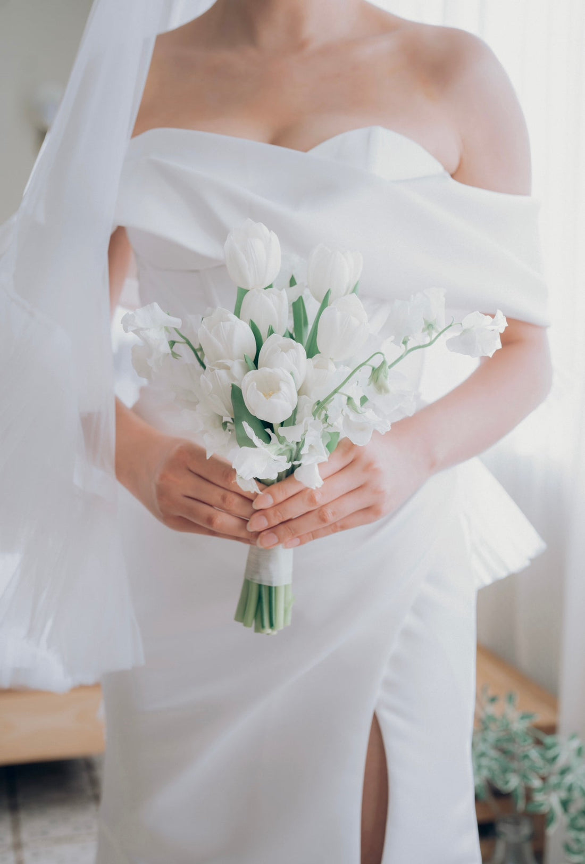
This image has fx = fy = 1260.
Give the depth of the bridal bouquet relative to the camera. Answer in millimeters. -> 1023 mm
